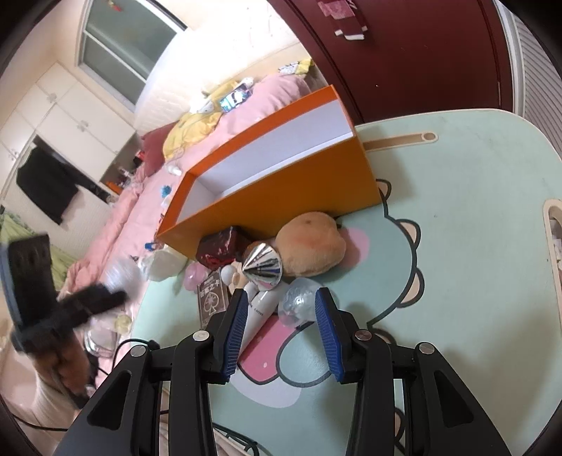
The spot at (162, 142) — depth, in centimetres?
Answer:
134.0 centimetres
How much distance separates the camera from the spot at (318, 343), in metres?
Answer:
0.181 metres
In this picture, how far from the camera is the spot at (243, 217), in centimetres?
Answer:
23.6 centimetres
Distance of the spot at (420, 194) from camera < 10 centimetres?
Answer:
no
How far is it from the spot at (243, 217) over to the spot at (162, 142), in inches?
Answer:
61.3 inches
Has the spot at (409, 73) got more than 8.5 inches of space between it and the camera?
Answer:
yes
